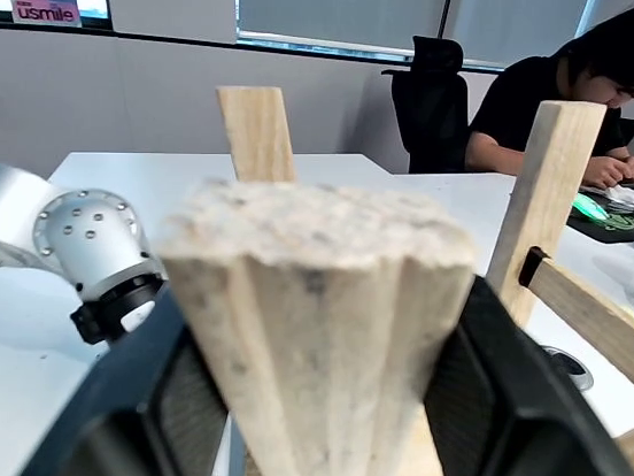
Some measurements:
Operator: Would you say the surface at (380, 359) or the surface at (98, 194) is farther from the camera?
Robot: surface at (98, 194)
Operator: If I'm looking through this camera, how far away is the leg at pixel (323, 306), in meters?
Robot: 0.057
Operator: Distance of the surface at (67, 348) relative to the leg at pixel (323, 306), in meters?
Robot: 0.333
